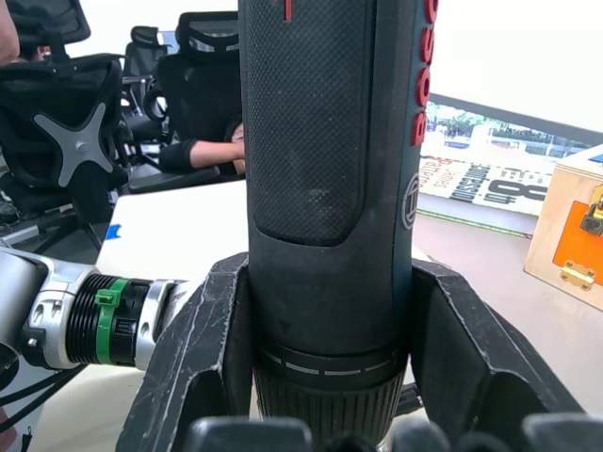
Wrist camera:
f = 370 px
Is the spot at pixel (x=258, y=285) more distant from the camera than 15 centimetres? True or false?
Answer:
false
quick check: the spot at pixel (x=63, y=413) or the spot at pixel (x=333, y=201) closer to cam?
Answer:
the spot at pixel (x=333, y=201)
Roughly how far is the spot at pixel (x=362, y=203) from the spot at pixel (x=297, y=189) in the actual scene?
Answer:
1.2 centimetres
